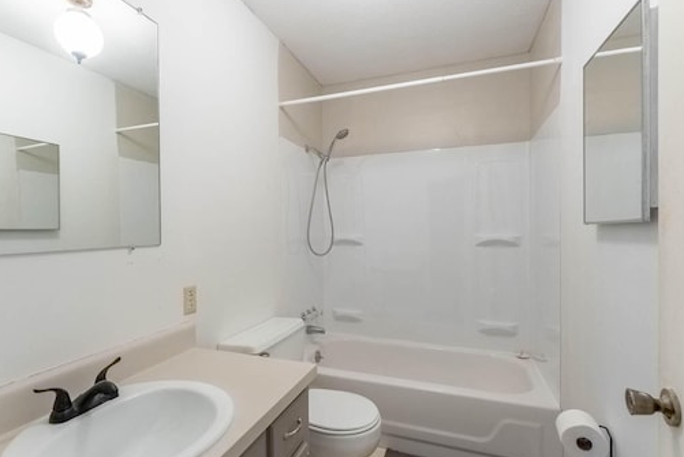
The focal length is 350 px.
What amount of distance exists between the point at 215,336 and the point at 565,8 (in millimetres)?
2244

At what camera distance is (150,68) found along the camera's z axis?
1.27 m

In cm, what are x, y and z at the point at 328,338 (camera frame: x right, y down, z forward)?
(-12, 88, 272)

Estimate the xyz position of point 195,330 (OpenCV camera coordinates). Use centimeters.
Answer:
(-63, 44, 143)

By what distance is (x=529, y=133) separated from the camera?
2514 mm

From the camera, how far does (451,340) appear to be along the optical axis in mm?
2621

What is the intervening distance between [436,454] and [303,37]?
2603 millimetres

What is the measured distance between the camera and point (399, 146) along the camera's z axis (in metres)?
2.80

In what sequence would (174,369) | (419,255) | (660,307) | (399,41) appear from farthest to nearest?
(419,255), (399,41), (174,369), (660,307)

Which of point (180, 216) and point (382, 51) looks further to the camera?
point (382, 51)

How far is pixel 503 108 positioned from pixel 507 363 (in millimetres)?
1783

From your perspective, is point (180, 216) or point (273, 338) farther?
point (273, 338)

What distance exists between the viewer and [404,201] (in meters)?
2.74

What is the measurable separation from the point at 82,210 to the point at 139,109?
1.41 ft

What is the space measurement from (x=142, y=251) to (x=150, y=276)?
0.10m

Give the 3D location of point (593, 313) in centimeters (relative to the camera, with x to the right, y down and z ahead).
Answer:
(95, 32, 137)

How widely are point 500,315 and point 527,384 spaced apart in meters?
0.48

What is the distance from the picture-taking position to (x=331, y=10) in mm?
1933

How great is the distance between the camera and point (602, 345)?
128 cm

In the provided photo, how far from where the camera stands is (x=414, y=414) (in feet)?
6.37

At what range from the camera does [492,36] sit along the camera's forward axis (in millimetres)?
2285

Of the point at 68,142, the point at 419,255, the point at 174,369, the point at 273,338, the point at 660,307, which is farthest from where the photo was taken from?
the point at 419,255
